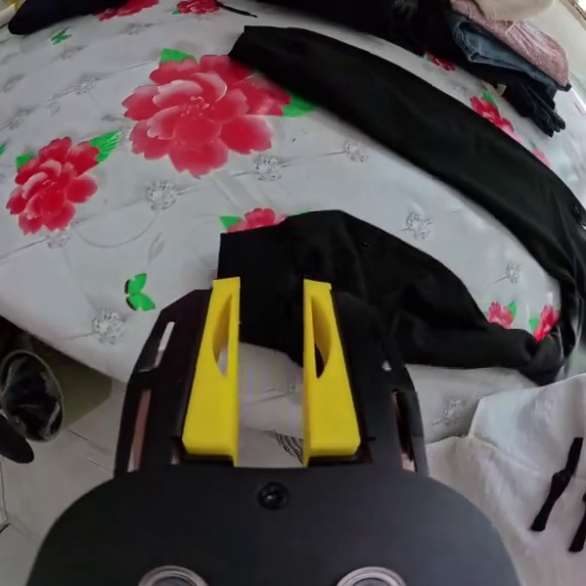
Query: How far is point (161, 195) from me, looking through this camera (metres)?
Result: Roughly 0.220 m.
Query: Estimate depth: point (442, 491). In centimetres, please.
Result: Depth: 4.8 cm.
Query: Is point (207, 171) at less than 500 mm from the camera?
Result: yes
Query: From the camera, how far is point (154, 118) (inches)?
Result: I'd say 8.9 in.
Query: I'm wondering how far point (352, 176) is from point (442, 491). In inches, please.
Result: About 10.7 in, straight-line.
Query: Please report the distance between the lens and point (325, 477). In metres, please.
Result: Depth: 0.051 m.
